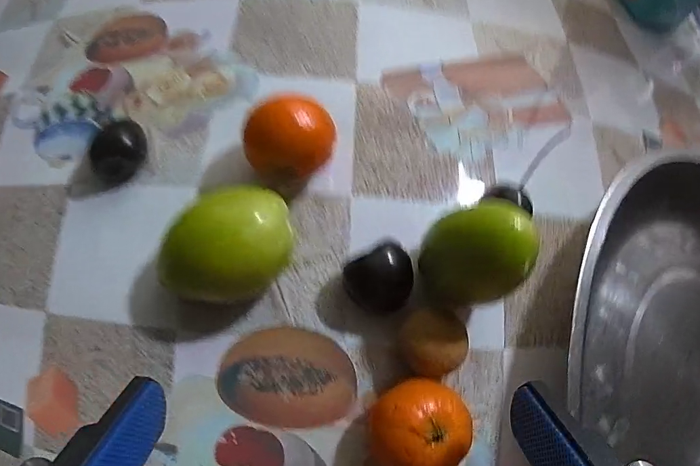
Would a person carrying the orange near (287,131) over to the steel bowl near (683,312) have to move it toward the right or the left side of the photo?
right
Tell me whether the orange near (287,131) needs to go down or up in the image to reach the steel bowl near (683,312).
down
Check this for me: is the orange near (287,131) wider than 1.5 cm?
yes
